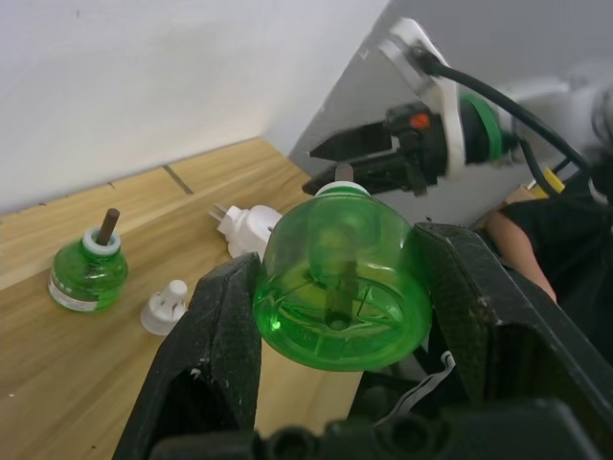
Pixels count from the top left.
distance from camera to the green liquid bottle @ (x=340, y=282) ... 3.6 in
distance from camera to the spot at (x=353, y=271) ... 3.5 in
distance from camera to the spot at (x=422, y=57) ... 9.2 in
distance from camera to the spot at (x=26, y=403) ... 6.8 in
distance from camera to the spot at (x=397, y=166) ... 10.1 in
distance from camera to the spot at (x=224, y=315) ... 2.9 in
